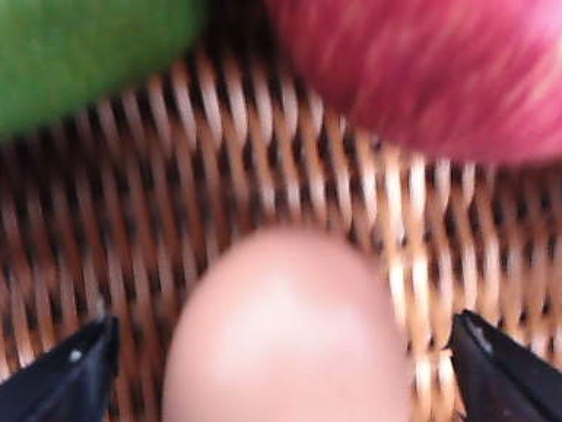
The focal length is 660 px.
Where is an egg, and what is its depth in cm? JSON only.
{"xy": [288, 386], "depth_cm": 10.1}
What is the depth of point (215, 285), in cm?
10.9
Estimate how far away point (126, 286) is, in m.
0.137
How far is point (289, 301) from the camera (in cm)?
10.3
